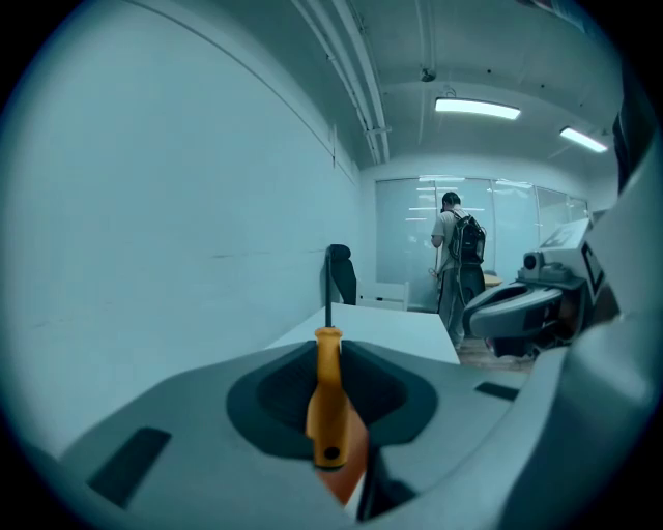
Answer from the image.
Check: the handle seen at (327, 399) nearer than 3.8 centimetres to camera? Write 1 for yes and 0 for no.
0
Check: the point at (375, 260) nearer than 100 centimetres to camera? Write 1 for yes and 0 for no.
0
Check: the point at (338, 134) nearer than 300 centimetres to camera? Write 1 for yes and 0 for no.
1
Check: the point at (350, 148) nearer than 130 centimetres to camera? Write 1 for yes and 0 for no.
0
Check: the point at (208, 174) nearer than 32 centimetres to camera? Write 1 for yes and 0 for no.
0
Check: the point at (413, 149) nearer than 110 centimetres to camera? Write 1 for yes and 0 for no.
0
